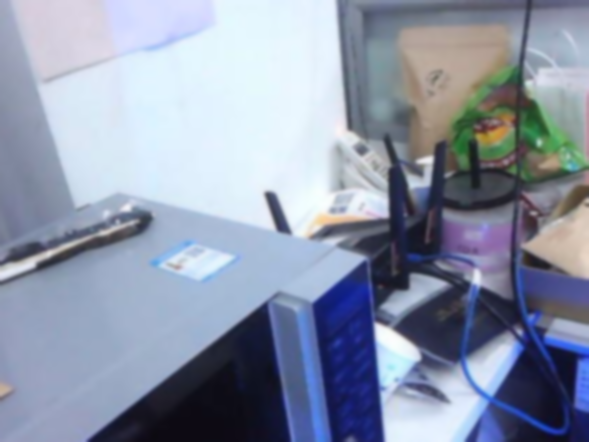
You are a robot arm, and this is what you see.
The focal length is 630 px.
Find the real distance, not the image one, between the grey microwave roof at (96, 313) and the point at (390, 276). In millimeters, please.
480

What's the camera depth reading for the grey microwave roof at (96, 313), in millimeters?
473

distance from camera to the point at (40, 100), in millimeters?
720

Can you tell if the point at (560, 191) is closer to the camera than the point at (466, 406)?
No.

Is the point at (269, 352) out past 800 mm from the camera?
No.

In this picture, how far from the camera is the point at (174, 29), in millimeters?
856

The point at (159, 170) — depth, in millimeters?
878

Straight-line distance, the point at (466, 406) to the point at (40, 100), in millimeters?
597

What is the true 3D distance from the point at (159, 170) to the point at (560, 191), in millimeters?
669

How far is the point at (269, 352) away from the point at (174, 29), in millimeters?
541

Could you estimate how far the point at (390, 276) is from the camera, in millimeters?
864

